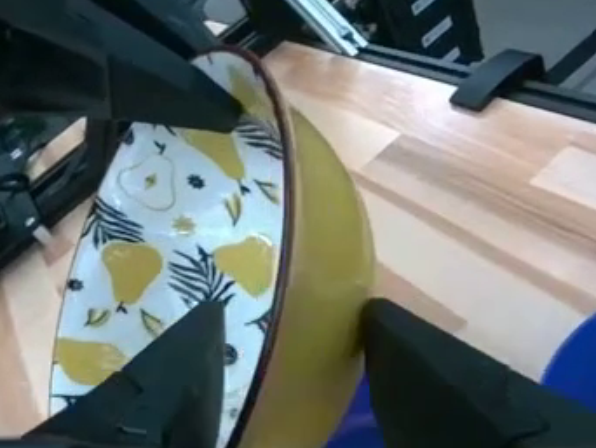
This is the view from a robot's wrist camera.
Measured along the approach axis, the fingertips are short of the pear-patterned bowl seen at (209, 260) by 0.071 m.
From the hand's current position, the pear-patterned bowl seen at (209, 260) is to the left.
